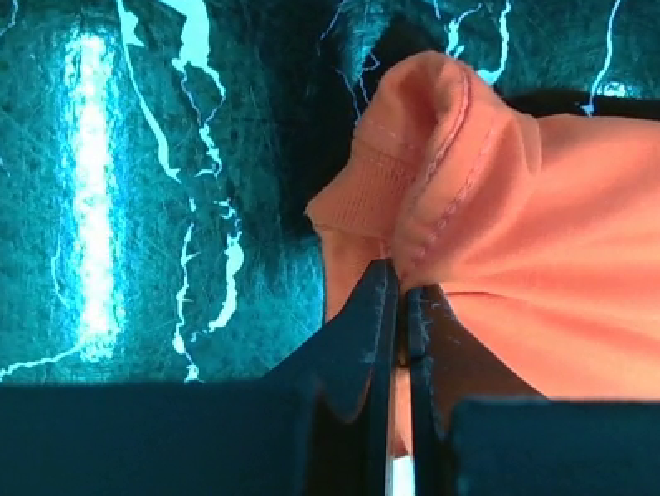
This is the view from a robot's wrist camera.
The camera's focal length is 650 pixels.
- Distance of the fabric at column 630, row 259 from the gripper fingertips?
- About 2.4 in.
